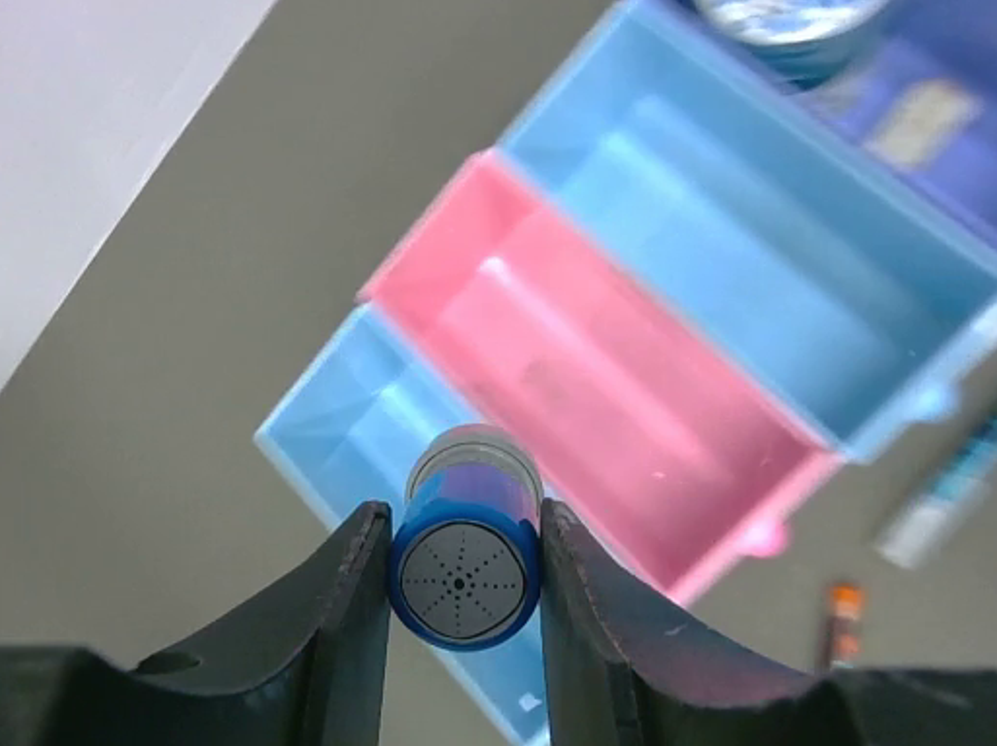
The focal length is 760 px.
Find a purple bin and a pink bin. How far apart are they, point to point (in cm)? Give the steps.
Purple bin: pixel (961, 98), depth: about 28.2 cm
Pink bin: pixel (675, 459), depth: about 32.2 cm
Gap in the image plane: about 16.8 cm
Depth gap = 32.2 - 28.2 = 4.0 cm
Total distance = sqrt(gap in the image plane^2 + depth gap^2) = sqrt(16.8^2 + 4.0^2) = 17.3 cm
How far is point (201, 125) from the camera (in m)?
0.421
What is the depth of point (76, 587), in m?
0.437
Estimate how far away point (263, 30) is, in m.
0.409
